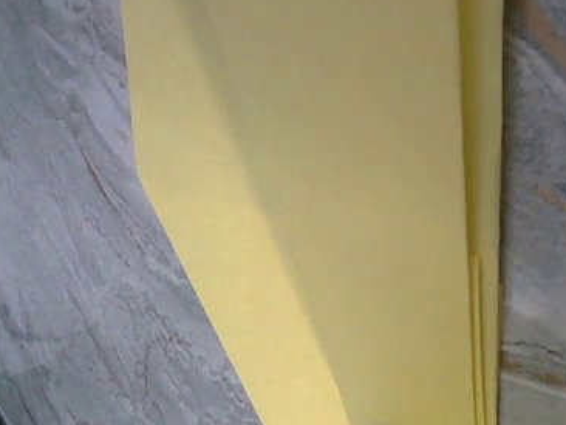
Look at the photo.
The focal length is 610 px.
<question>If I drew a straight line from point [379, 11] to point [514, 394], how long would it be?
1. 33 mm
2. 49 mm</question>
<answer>2. 49 mm</answer>
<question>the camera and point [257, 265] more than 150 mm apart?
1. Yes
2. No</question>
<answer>2. No</answer>
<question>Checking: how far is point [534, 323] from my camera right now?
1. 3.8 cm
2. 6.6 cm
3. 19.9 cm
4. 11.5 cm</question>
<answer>2. 6.6 cm</answer>
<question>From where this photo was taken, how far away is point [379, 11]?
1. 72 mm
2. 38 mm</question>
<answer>1. 72 mm</answer>
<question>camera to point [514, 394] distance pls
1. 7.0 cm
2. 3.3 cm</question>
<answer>1. 7.0 cm</answer>
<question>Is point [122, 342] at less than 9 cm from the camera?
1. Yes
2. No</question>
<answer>2. No</answer>
